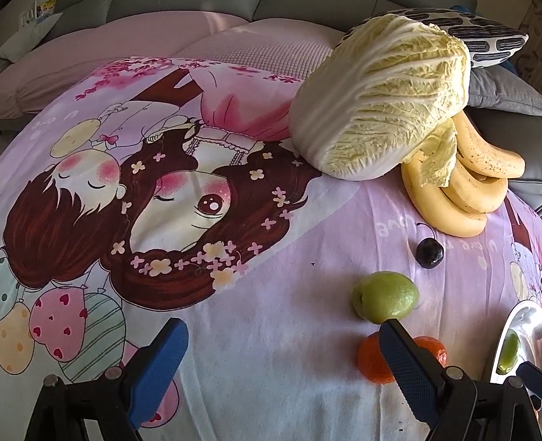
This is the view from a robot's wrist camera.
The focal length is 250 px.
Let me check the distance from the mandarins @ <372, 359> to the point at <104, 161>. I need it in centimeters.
27.8 cm
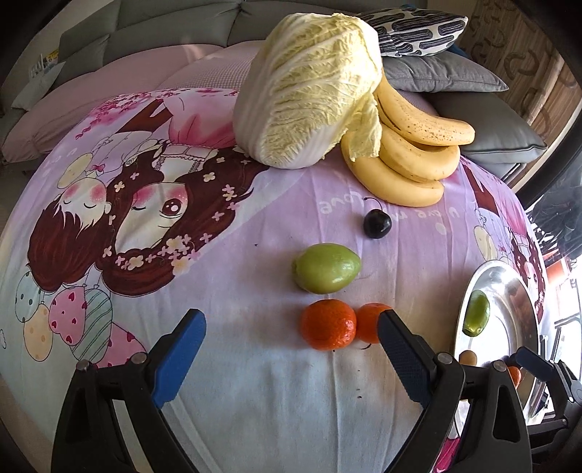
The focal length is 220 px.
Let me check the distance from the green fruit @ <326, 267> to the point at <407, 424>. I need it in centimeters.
16.2 cm
